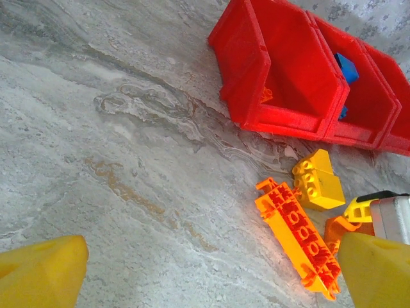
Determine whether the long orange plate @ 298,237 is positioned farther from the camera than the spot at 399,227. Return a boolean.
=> True
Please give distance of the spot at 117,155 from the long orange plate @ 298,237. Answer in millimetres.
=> Around 175 mm
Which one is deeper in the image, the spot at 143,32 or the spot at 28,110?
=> The spot at 143,32
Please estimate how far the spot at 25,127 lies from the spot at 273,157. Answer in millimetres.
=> Around 238 mm
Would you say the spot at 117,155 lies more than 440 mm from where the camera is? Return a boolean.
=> False
